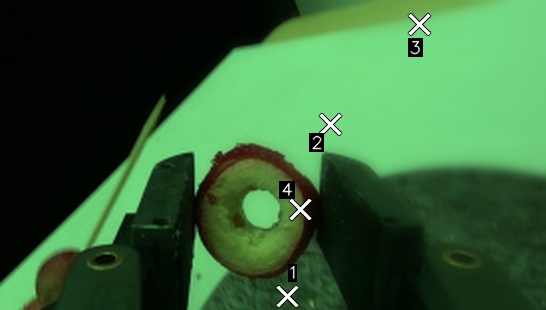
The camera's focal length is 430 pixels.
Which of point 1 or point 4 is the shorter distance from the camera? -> Point 4
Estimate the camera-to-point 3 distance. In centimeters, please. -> 39.4 centimeters
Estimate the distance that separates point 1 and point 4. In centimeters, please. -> 14.1 centimeters
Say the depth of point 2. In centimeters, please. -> 34.7 centimeters
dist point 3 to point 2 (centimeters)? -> 13.0 centimeters
